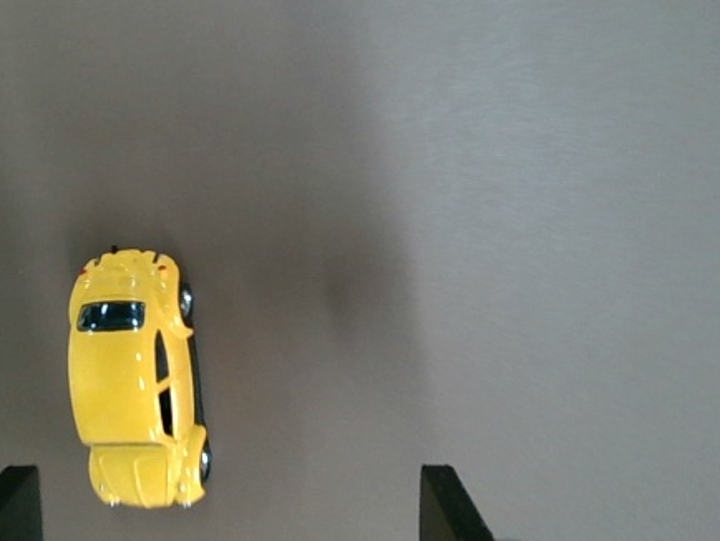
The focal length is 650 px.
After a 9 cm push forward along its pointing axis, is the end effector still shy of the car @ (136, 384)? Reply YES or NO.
NO
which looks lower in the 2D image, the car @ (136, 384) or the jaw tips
the jaw tips
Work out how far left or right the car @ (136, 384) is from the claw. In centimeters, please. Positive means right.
-3.9
